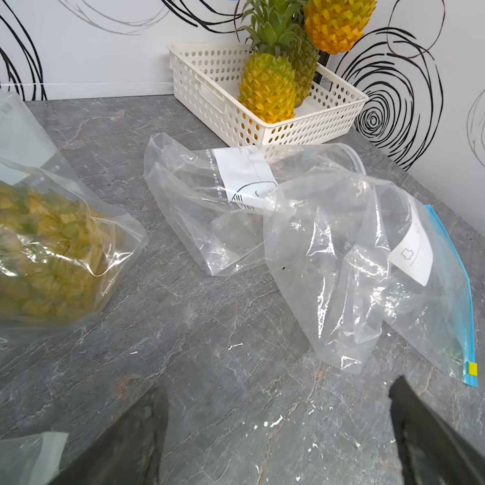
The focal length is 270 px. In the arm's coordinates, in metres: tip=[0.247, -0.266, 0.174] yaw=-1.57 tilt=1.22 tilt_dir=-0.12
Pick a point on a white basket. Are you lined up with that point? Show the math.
White basket: pixel (223, 105)
Spot straight below the gripper: (213, 457)
Error right in the picture ≈ -0.056 m (as if seen from straight overhead; perspective puts the point's pixel right of the landing spot)
Error up in the picture ≈ 0.415 m
Picture right, in the arm's axes = (cos(yaw), sin(yaw)) = (cos(-1.57), sin(-1.57)) = (0.001, -1.000)
Picture up, in the arm's axes = (-sin(yaw), cos(yaw)) = (1.000, 0.001)
Move = error right * picture right + error up * picture up = -0.056 * (0.001, -1.000) + 0.415 * (1.000, 0.001) = (0.415, 0.056) m
Goal = tip + move = (0.247, -0.266) + (0.415, 0.056) = (0.662, -0.210) m
Distance to move = sqrt(0.415^2 + 0.056^2) = 0.419 m
Lined up (within 0.02 m)? 0.419 >= 0.02, so no
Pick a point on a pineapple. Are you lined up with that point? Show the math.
Pineapple: pixel (5, 243)
Spot straight below the gripper: (213, 457)
Error right in the picture ≈ -0.157 m
Error up in the picture ≈ 0.089 m
Picture right, in the arm's axes = (cos(yaw), sin(yaw)) = (cos(-1.57), sin(-1.57)) = (0.001, -1.000)
Picture up, in the arm's axes = (-sin(yaw), cos(yaw)) = (1.000, 0.001)
Move = error right * picture right + error up * picture up = -0.157 * (0.001, -1.000) + 0.089 * (1.000, 0.001) = (0.089, 0.157) m
Goal = tip + move = (0.247, -0.266) + (0.089, 0.157) = (0.336, -0.109) m
Distance to move = sqrt(0.089^2 + 0.157^2) = 0.180 m
Lined up (within 0.02 m)? 0.180 >= 0.02, so no
